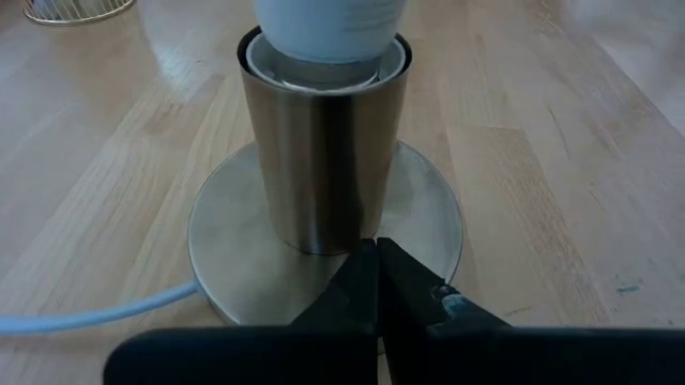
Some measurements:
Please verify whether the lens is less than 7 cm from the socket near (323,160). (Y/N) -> N
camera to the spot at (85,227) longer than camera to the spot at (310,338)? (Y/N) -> Y
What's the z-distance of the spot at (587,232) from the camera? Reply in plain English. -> About 14.6 cm.
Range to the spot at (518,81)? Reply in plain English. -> 22.2 cm, roughly.
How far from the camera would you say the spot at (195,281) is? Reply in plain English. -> The spot at (195,281) sits about 12.7 cm away.
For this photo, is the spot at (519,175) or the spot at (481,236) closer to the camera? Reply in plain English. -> The nearer one is the spot at (481,236).
